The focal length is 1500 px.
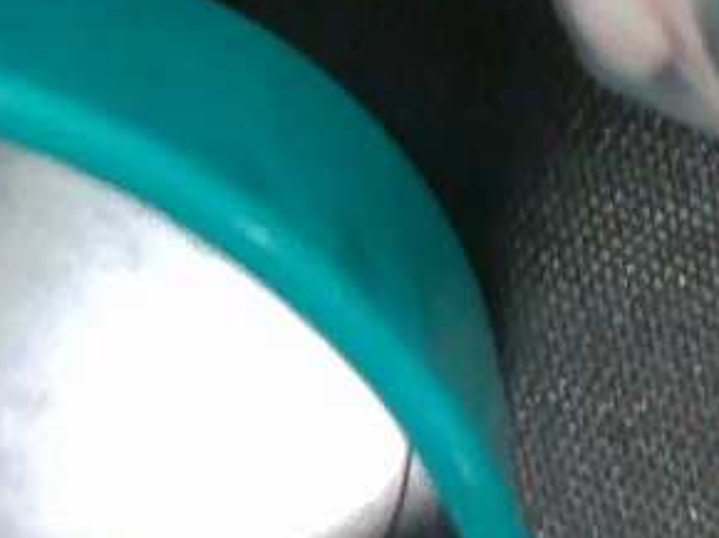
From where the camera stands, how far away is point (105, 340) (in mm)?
168

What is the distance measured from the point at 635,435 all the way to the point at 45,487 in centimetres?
6.8

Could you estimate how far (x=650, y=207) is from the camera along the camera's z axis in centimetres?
16.3

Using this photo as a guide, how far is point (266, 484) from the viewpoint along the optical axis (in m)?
0.174

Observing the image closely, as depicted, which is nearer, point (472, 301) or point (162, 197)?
point (162, 197)

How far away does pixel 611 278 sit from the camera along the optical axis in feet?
0.548

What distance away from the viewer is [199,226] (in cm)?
9.6

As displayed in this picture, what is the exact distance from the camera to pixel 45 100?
9.4 centimetres

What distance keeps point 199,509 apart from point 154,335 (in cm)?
2.2

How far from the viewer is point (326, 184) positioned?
0.117 meters

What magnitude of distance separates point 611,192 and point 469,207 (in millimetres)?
15

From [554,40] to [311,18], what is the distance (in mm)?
25

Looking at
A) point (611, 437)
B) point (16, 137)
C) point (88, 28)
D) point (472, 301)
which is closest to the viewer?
point (16, 137)

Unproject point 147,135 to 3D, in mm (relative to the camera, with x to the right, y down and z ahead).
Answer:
(-14, -9, 96)

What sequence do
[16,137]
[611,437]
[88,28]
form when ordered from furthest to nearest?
[611,437], [88,28], [16,137]

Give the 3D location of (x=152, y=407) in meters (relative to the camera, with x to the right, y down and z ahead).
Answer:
(-0.023, 0.016, 0.171)

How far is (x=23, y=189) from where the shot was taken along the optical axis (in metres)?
0.161

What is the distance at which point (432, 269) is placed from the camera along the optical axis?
13.4 centimetres

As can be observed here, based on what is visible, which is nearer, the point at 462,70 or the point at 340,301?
the point at 340,301

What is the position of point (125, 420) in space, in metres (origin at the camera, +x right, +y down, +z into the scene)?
(-0.027, 0.017, 0.172)

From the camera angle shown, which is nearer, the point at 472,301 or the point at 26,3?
the point at 26,3

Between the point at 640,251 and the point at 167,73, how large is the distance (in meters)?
0.070

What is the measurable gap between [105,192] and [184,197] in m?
0.068
